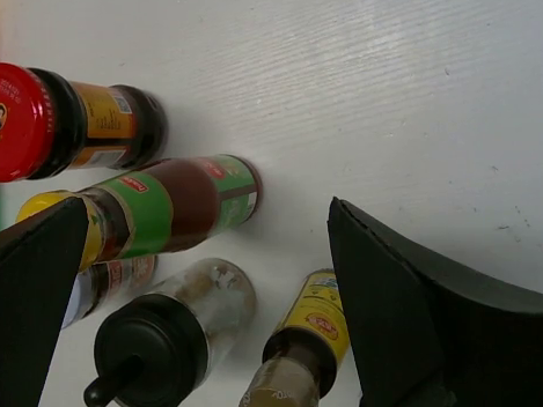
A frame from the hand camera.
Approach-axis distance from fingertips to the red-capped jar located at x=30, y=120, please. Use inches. The red-capped jar located at x=30, y=120 is 3.3 inches ahead.
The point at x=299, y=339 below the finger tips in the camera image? Yes.
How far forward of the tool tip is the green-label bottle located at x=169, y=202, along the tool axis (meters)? It's 0.038 meters.
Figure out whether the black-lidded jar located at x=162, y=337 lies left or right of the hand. Left for the black-lidded jar located at x=162, y=337.
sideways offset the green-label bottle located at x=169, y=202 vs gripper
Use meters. 0.021 meters to the left, approximately.
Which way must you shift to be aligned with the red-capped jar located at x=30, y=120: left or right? Left for the red-capped jar located at x=30, y=120.
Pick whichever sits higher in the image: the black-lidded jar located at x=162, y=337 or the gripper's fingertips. In the image, the gripper's fingertips appear higher than the black-lidded jar located at x=162, y=337.
